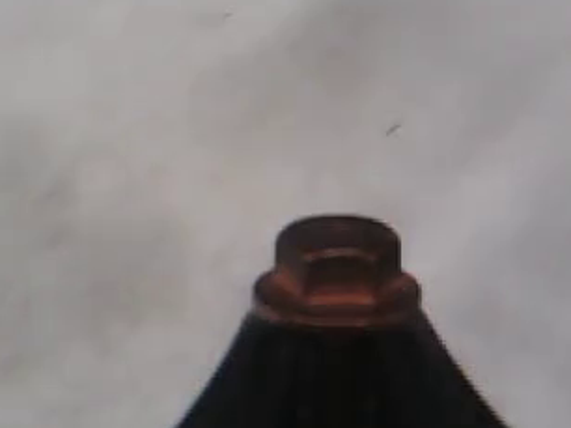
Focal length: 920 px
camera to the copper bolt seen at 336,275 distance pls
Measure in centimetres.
10.6
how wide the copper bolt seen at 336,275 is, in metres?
0.016
